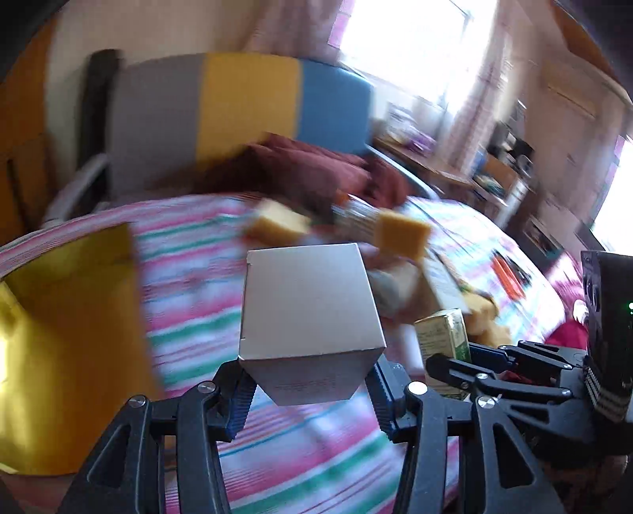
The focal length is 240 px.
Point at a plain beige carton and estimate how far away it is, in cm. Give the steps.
Position in the image: (311, 332)
Edges: (240, 329), (379, 319)
Size in the image = √((379 - 240)² + (329 - 319)²) = 139 px
Real size ≈ 4.7 cm
Depth = focal length × real size / size in the image = 240 × 4.7 / 139 = 8.1 cm
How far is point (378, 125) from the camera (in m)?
1.20
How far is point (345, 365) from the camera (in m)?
0.08
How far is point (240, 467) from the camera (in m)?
0.14
